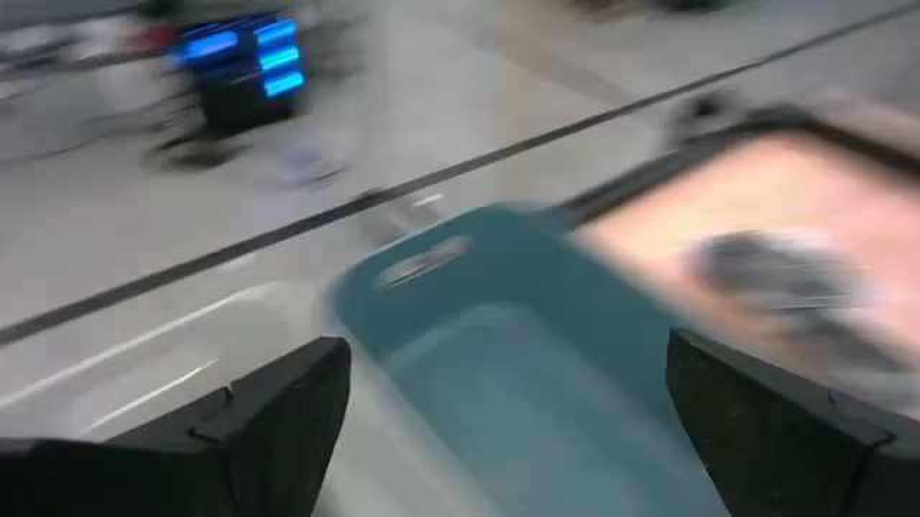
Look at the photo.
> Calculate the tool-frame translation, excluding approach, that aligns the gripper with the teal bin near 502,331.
right: 1.4 cm and down: 8.9 cm
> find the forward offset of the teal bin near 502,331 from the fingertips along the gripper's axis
about 17.2 cm
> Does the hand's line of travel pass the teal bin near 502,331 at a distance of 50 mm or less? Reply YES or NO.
NO
